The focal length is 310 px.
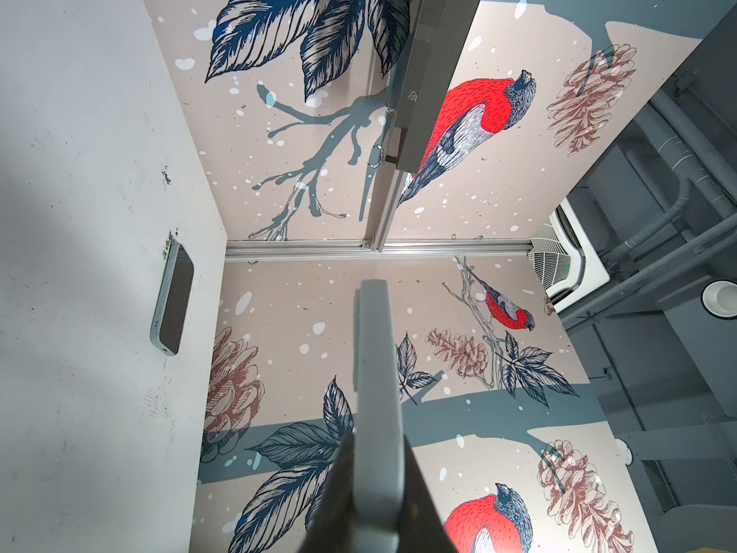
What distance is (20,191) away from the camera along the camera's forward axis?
8.83 inches

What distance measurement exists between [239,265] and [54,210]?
0.616 metres

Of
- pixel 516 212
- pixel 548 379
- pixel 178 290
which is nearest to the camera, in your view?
pixel 178 290

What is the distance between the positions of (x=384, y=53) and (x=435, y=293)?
1.908ft

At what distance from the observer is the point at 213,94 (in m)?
0.531

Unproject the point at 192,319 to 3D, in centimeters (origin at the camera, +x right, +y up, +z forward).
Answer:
(-31.6, -7.1, 56.2)

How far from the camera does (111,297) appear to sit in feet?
1.076

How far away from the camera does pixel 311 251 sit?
0.898 m

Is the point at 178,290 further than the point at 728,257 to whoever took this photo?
No

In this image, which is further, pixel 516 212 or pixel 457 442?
pixel 516 212

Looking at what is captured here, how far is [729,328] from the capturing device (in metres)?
1.618

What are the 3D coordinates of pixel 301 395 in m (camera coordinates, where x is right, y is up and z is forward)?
(-0.153, -0.255, 0.721)

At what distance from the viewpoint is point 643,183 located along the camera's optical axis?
2009 millimetres

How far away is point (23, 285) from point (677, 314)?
2.673 meters

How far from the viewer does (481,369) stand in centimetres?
80.6

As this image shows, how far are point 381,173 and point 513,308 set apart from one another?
545 millimetres

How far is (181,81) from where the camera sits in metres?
0.504

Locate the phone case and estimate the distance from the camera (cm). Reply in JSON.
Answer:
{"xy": [374, 383], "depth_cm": 7.9}
